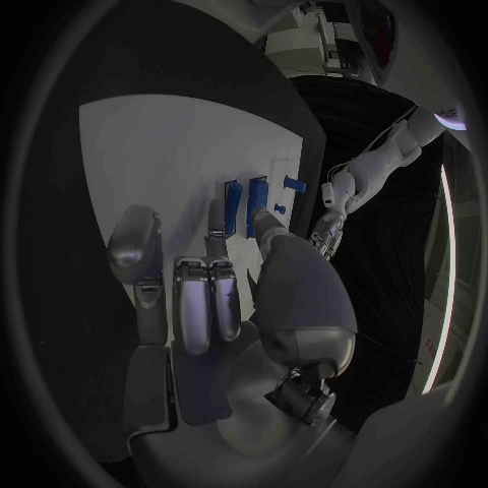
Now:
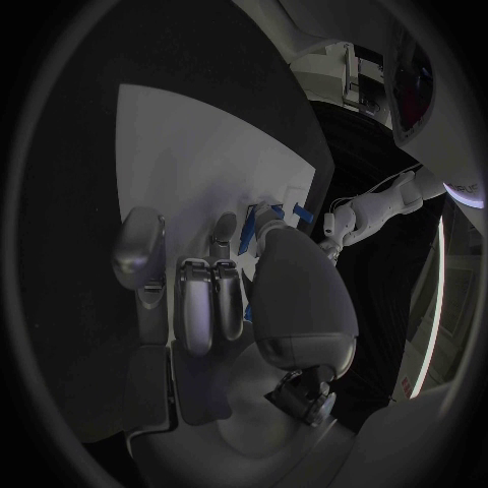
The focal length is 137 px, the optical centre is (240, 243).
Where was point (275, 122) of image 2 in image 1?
[244, 97]
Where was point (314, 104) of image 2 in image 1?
[296, 80]
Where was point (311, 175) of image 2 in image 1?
[299, 145]
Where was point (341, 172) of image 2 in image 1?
[334, 141]
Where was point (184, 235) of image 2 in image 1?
[168, 224]
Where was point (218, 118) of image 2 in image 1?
[180, 106]
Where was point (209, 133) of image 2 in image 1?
[175, 122]
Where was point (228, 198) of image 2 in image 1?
[207, 180]
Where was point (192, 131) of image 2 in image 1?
[158, 124]
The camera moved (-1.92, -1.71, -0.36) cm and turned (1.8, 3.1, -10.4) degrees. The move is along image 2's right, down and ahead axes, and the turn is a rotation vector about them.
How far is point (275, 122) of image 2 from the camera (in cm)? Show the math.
Same point in image 1: (244, 97)
Lens distortion: too large to triangulate
Depth ≈ 13.8 cm
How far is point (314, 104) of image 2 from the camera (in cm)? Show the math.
Same point in image 1: (296, 80)
Lens distortion: too large to triangulate
Depth ≈ 94.3 cm
